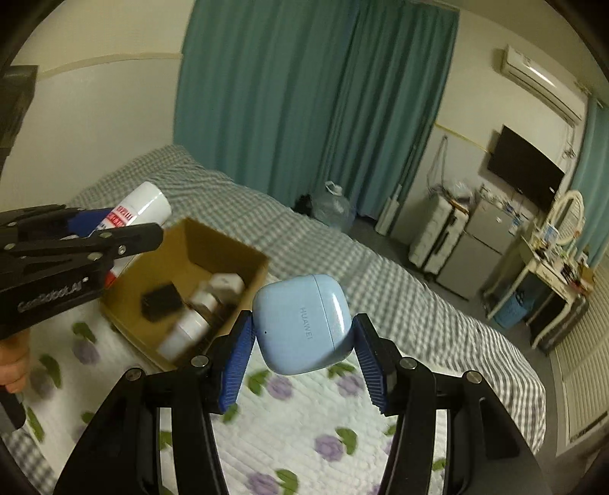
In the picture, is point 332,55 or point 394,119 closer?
point 332,55

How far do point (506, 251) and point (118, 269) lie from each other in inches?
84.49

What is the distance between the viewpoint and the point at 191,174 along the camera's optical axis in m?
0.702

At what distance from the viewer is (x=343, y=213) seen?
5.404ft

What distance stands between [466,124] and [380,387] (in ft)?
7.054

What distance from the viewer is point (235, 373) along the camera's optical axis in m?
0.076

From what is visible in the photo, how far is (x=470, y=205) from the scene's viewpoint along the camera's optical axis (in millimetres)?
1352

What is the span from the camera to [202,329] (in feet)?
1.049

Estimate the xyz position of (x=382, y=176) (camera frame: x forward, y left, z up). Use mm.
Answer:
(2026, -734, 739)

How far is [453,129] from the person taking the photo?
1.443 metres

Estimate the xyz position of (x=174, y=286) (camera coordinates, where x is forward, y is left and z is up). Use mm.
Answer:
(355, 218, -53)

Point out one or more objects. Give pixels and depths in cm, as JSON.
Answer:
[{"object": "white flower-print quilt", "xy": [305, 419], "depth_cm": 28.1}, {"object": "light blue earbud case", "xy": [301, 324], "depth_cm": 9.5}, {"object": "open cardboard box", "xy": [225, 244], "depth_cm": 37.7}]

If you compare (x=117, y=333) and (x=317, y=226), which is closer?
(x=117, y=333)

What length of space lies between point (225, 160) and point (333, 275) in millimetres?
1122

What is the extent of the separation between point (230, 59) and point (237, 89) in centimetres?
19.1

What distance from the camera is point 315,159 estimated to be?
2.117 m

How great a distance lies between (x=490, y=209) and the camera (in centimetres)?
124.8
